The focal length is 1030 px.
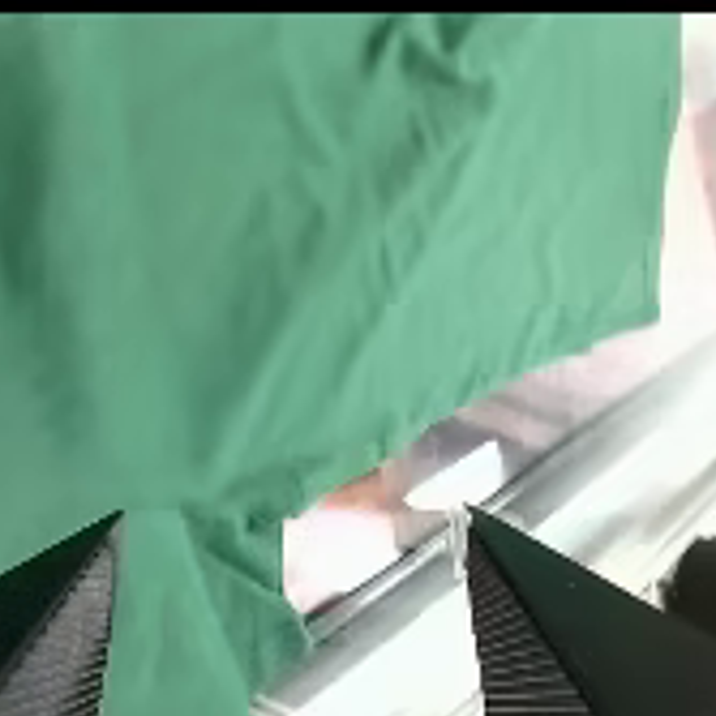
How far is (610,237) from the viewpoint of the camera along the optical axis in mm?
685

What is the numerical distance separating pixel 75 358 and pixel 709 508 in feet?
2.185

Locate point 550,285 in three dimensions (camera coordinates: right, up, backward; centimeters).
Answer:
(11.6, 4.4, -63.2)

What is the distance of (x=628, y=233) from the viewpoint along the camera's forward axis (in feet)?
2.317

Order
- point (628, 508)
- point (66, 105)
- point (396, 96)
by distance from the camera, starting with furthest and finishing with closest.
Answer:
1. point (628, 508)
2. point (396, 96)
3. point (66, 105)

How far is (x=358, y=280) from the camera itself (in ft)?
1.529

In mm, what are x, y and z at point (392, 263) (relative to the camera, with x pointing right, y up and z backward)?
(16, 44, -485)

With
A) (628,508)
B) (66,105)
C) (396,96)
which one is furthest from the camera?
(628,508)

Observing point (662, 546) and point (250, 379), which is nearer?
point (250, 379)

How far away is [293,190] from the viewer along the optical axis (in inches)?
16.58

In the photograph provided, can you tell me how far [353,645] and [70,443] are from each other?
0.746 feet

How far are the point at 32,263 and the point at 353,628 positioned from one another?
28.1 centimetres

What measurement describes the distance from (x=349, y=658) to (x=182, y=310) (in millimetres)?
222

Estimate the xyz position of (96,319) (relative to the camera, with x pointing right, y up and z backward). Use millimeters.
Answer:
(-89, 13, -347)

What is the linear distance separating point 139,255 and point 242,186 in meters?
0.057

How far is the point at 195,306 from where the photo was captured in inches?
15.19

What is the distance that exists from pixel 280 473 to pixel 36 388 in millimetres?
140

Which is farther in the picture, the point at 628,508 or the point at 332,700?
the point at 628,508

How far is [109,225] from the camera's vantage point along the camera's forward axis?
34.6cm

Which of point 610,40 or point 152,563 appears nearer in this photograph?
point 152,563

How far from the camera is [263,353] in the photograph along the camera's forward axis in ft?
1.384

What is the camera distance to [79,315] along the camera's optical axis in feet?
1.119

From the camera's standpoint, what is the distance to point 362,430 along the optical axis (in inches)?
19.46
